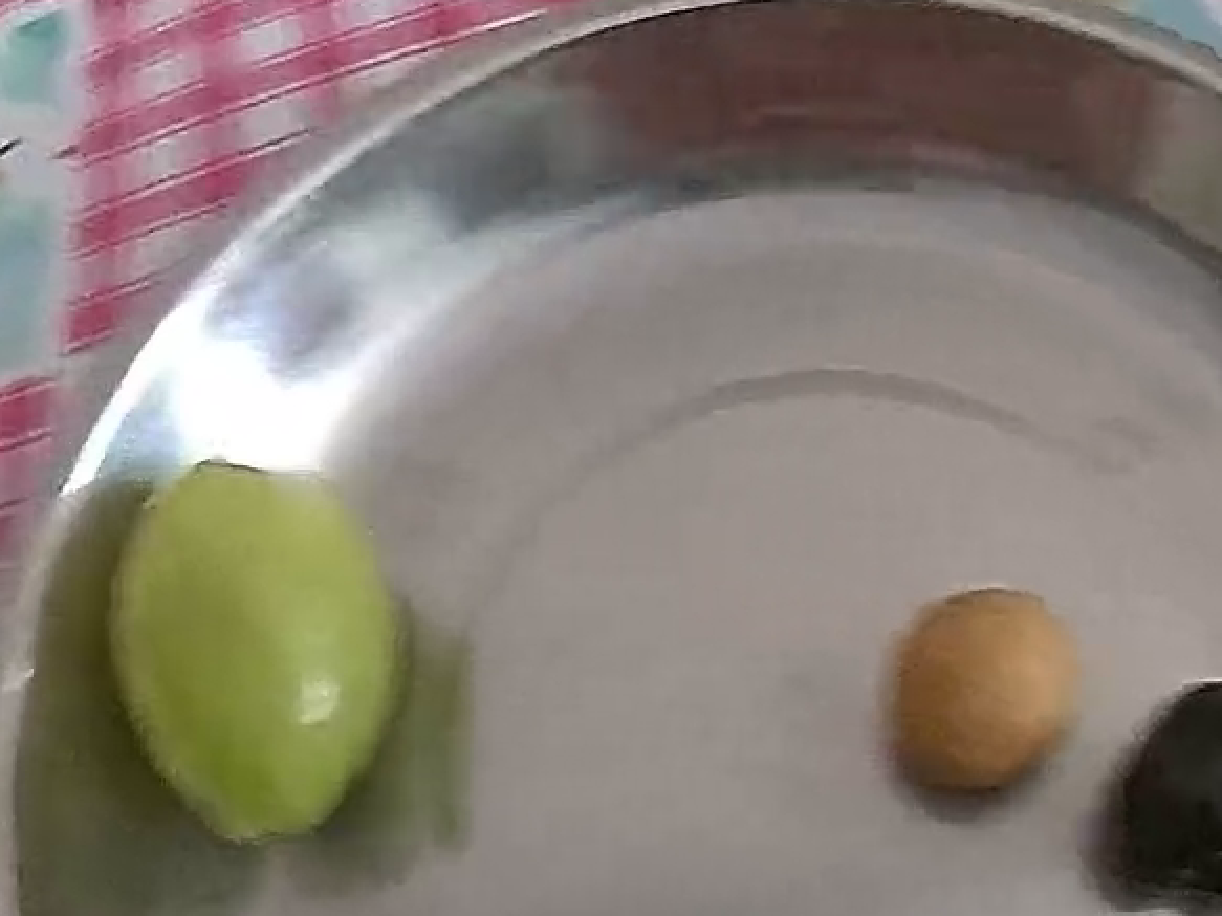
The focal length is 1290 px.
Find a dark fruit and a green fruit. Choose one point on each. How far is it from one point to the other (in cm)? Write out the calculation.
Dark fruit: at (1218, 810), depth ≈ 13.2 cm
Green fruit: at (252, 619), depth ≈ 16.8 cm
Difference in the image plane ≈ 12.0 cm
Depth difference = 16.8 - 13.2 = 3.6 cm
Total distance = √(difference in the image plane² + depth difference²) = √(12.0² + 3.6²) = 12.5 cm
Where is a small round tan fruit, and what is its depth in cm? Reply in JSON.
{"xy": [986, 675], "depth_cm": 14.7}
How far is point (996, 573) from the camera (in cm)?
17.3
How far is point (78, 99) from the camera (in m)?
0.28
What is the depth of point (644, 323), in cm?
20.5
